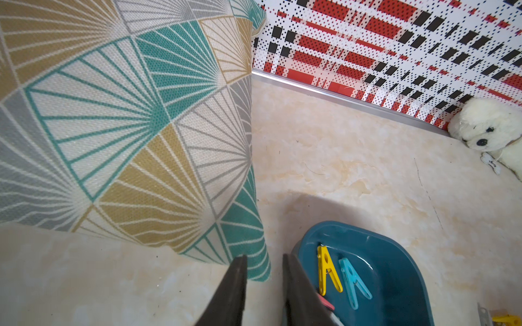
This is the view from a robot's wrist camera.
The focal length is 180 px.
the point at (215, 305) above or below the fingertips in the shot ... below
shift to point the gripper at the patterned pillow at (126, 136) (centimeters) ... left 9.2, then up 4.6
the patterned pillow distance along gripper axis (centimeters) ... 5.5
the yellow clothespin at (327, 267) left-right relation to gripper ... right
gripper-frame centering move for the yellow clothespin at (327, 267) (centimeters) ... right 9.2, then down 16.0
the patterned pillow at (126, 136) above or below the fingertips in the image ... above
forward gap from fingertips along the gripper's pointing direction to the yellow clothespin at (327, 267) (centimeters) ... 10.9
